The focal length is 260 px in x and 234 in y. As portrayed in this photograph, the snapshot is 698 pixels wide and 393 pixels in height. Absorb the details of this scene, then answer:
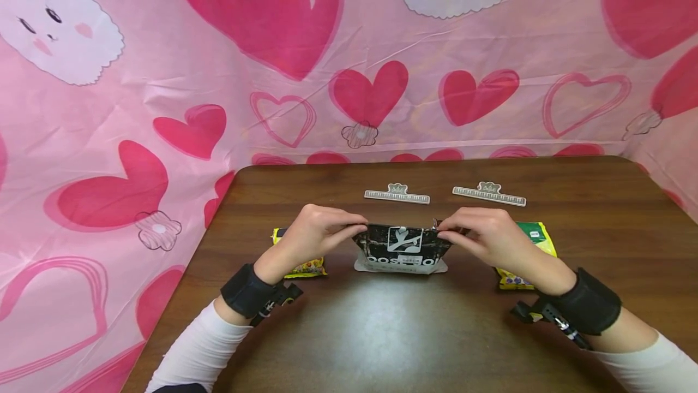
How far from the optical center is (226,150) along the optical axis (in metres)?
0.618

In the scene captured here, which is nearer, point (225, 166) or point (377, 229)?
point (377, 229)

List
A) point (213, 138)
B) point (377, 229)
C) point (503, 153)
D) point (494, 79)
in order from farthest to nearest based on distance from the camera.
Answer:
point (503, 153) > point (213, 138) > point (494, 79) > point (377, 229)

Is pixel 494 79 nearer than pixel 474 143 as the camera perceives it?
Yes

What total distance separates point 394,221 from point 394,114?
262mm

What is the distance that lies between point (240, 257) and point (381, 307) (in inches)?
12.08

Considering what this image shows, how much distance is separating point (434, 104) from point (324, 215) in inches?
15.12

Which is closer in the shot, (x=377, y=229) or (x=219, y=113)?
(x=377, y=229)

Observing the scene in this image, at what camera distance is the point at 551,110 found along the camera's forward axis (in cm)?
54.7

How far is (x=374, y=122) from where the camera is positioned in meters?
0.576

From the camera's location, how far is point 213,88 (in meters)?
0.487

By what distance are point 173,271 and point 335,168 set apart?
0.429m

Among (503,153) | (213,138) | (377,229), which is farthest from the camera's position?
(503,153)

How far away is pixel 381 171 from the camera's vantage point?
665mm

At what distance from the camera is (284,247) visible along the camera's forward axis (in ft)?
1.121

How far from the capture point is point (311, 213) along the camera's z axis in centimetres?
33.4

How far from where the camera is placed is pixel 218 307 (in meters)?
0.327

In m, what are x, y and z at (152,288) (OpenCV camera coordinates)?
(-0.332, 0.168, 0.421)

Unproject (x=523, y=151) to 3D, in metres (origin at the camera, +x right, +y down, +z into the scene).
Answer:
(0.423, -0.124, 0.639)

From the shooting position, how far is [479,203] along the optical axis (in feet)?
1.850

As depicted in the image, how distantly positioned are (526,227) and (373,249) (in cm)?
31.5

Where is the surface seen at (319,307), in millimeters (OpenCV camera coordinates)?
(-60, 214, 444)

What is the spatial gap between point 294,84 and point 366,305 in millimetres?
477
